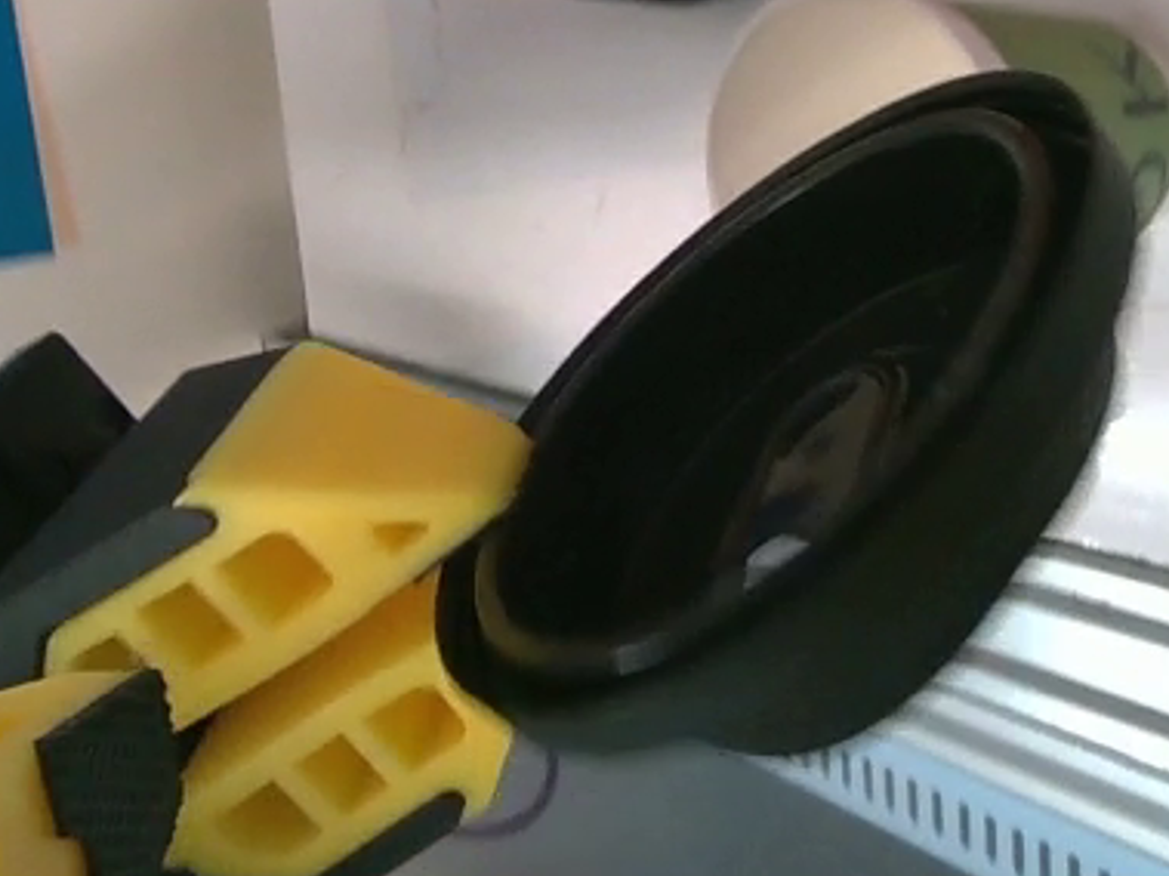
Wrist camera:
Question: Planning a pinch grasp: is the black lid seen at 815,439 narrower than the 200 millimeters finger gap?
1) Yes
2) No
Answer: 1

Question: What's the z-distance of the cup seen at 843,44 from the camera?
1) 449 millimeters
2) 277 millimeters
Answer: 2

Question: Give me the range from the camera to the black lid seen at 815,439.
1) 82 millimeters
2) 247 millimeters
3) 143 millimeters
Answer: 3

